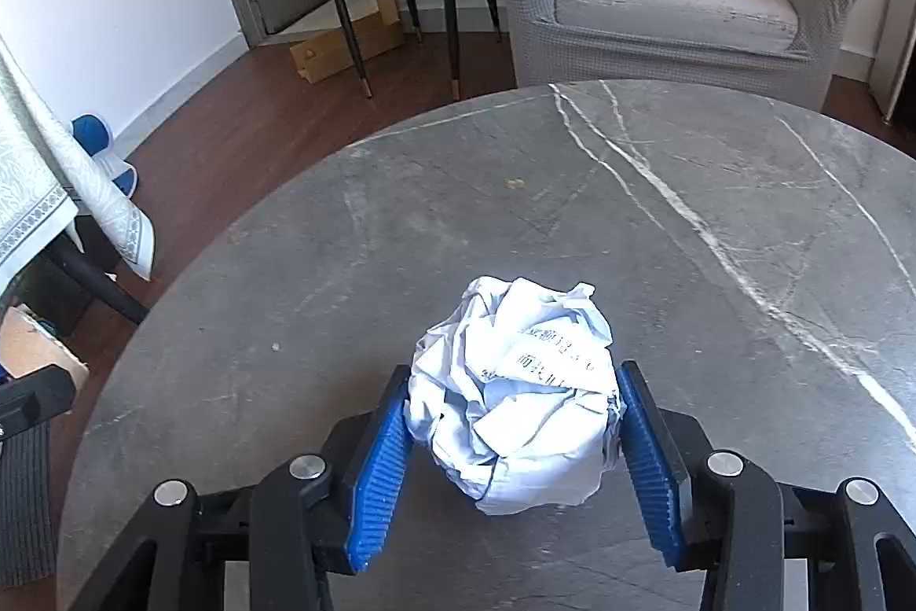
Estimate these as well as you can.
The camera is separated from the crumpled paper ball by 98 millimetres.
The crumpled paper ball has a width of 49 millimetres.
